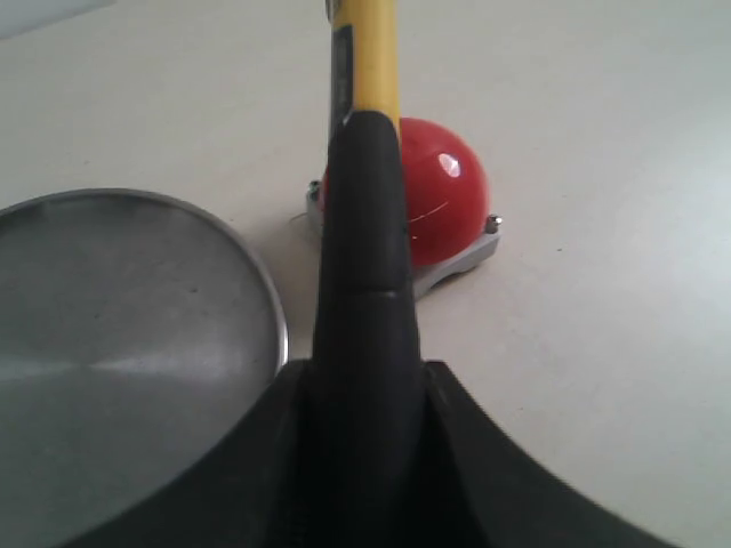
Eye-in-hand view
<question>What's the 3D distance the plate at (138, 297) to the hammer at (366, 228), in cm? No need to be exact. Reply in plain English.</question>
<answer>It's about 24 centimeters.</answer>
<question>Estimate depth: the hammer at (366, 228). Use cm. No need to be exact. Reply in plain English.</question>
<answer>About 10 centimeters from the camera.</answer>
<question>How far is pixel (633, 482) from where the picture was taken, in cm? No need to be exact. Reply in plain English.</question>
<answer>Depth: 27 centimeters.</answer>
<question>distance from the red button at (446, 194) to pixel (150, 183), in cm? No need to be exact. Reply in plain English.</question>
<answer>Around 19 centimeters, point to point.</answer>
<question>Tell me if the red button at (446, 194) is nearer to the camera than 14 centimeters.</question>
<answer>No</answer>
<question>How far away does the plate at (138, 297) sit from the point where this was shot, in cm? No need to be exact. Reply in plain English.</question>
<answer>It's about 30 centimeters away.</answer>
<question>which of pixel (370, 414) and pixel (652, 484) does the camera see from farther away
Reply in plain English.</question>
<answer>Pixel (652, 484) is further.</answer>
<question>Of pixel (498, 432) and pixel (671, 180), which one is farther from the camera? Reply in plain English.</question>
<answer>Pixel (671, 180), it's more distant.</answer>
